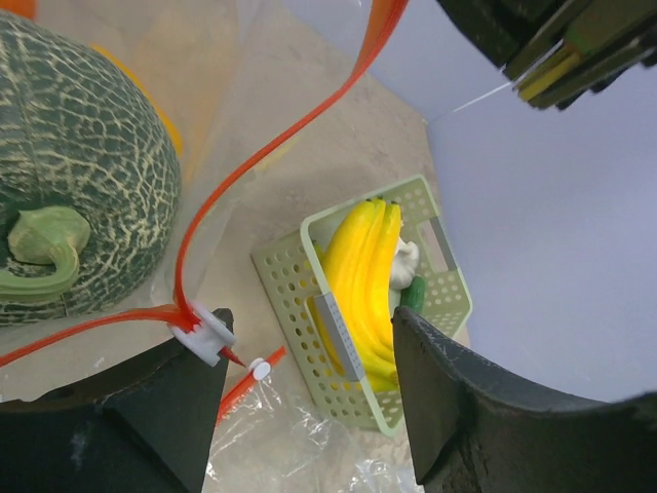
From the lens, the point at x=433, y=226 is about 564 mm away.
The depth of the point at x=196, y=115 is 381 mm.
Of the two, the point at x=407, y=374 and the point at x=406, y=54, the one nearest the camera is the point at x=407, y=374.
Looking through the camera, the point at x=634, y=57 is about 75 mm away.
